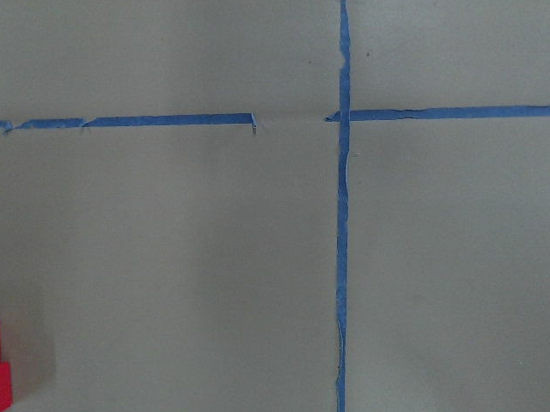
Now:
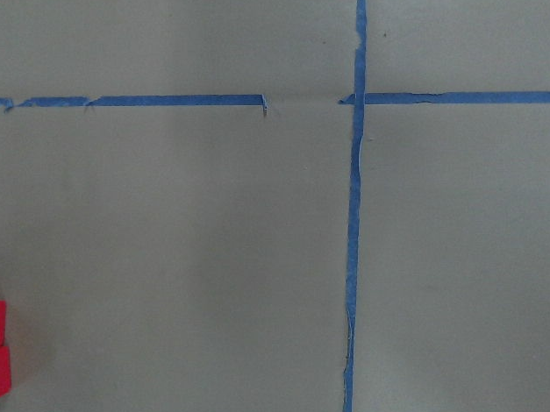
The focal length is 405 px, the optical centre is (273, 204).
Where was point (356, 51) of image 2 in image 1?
[341, 70]
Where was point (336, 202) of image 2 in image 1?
[325, 215]
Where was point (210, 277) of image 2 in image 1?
[205, 291]
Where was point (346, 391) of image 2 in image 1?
[338, 400]
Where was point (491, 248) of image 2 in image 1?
[476, 257]
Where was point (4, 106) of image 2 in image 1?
[3, 128]
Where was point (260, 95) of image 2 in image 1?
[249, 114]
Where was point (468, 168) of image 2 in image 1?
[451, 181]
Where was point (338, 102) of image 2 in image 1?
[324, 119]
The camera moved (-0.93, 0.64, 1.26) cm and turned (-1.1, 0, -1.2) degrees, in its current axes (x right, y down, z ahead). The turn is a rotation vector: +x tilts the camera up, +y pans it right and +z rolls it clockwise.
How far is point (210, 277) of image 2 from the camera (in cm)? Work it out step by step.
In image 1: (205, 291)
Lens distortion: small
Without the rotation = (205, 291) rotated by (1.1, 0, 1.2) degrees = (204, 281)
Disparity in x = 204 - 210 = -6 px, too small to triangulate
Estimated depth ≈ 39.9 cm
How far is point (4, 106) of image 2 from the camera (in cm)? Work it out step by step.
In image 1: (3, 128)
Lens distortion: small
Without the rotation = (3, 128) rotated by (1.1, 0, 1.2) degrees = (4, 114)
Disparity in y = 114 - 106 = 8 px, too small to triangulate
Estimated depth ≈ 42.9 cm
